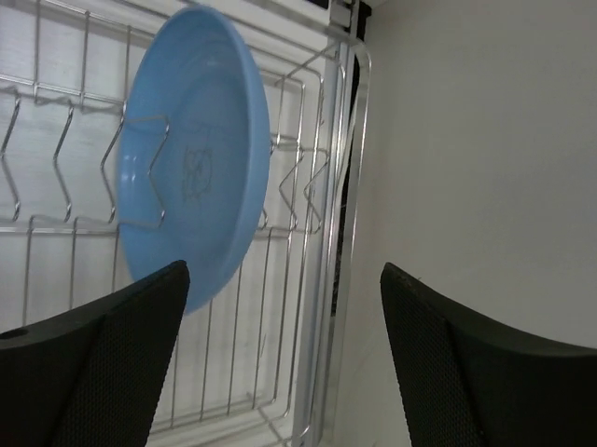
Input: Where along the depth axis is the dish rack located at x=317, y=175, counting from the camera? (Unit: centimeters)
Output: 45.2cm
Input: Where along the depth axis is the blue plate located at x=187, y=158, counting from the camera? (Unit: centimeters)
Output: 25.7cm
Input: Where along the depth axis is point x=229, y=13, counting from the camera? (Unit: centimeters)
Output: 35.9cm
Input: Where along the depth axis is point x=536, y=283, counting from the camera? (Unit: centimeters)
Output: 32.9cm
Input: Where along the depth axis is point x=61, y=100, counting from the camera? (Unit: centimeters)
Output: 29.0cm
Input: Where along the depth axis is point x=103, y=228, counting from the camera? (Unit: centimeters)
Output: 32.1cm
